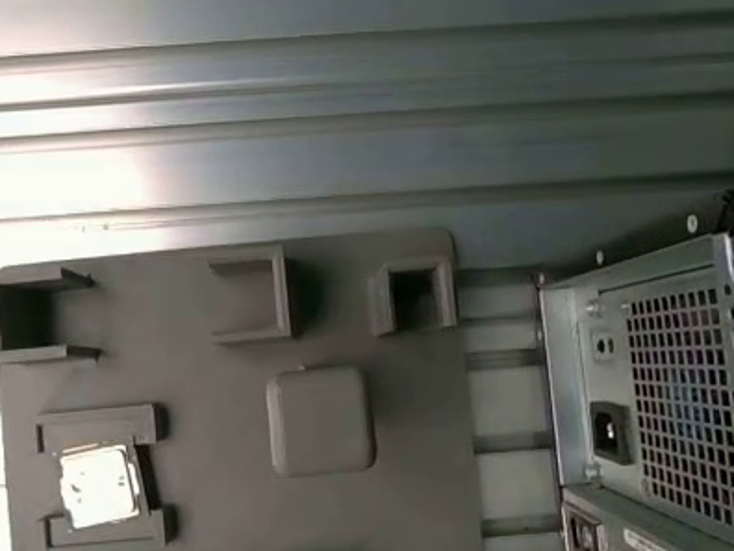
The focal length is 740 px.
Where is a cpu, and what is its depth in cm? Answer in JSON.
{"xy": [99, 488], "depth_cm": 32.9}
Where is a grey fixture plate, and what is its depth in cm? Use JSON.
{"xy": [202, 516], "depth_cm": 34.1}
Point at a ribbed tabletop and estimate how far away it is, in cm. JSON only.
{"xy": [293, 58], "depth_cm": 35.6}
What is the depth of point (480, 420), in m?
0.35
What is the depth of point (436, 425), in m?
0.34
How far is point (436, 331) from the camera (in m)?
0.34
